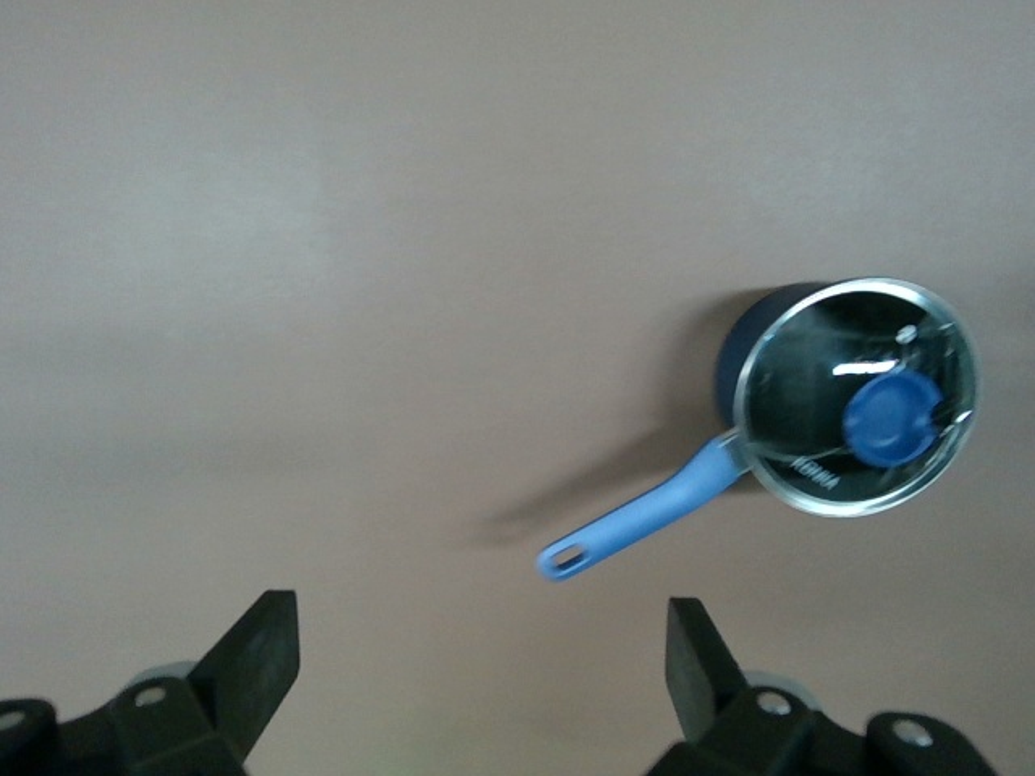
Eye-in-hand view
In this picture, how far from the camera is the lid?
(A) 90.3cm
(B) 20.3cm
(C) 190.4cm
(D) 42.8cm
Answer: D
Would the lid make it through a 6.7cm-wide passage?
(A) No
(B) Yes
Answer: A
